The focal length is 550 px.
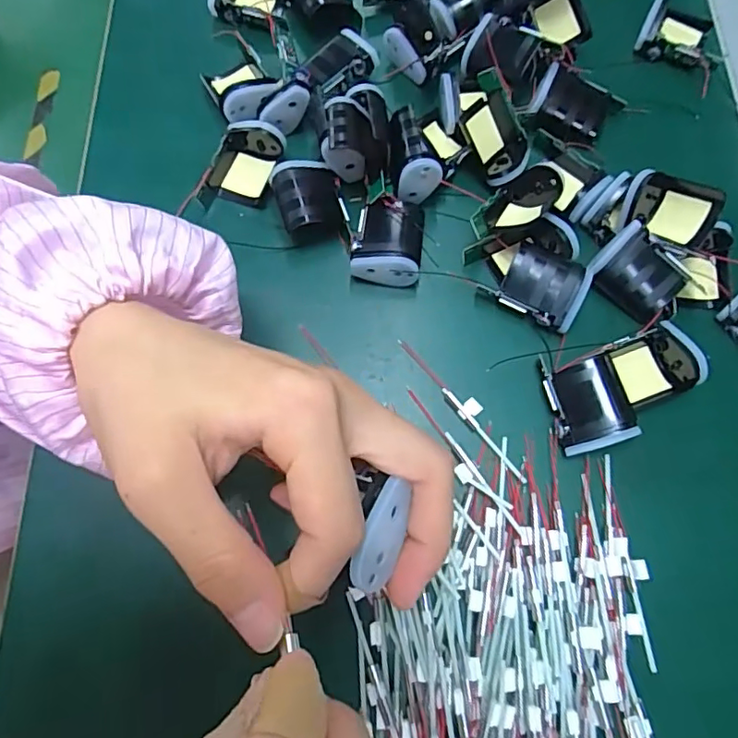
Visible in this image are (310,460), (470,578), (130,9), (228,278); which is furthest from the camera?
(130,9)

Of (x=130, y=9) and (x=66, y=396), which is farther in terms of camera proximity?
(x=130, y=9)

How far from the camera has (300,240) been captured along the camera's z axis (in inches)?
12.20

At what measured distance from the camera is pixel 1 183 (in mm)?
231

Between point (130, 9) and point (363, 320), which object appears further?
point (130, 9)

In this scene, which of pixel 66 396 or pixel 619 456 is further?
pixel 619 456

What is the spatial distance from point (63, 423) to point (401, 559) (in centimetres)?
12.1

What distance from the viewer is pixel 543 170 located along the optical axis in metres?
0.288

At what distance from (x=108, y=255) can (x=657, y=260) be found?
0.250 metres

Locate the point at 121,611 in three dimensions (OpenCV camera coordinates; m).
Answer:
(-0.118, 0.116, 0.272)

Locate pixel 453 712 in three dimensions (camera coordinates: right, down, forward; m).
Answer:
(0.035, 0.140, 0.229)

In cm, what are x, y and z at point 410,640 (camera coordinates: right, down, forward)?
(1.8, 11.8, 24.3)

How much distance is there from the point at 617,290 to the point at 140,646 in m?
0.293

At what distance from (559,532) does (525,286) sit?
4.75 inches

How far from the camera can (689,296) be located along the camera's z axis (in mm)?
293

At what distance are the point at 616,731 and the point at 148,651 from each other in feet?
0.698

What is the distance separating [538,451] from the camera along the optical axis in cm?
27.2

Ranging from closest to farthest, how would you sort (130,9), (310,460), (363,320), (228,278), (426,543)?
(310,460) → (426,543) → (228,278) → (363,320) → (130,9)

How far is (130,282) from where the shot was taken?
19.3 centimetres

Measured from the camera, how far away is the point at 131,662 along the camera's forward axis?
0.267 m

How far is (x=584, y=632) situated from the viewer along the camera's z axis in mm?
240

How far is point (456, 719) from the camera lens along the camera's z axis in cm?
22.7

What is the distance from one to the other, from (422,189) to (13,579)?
0.275 metres
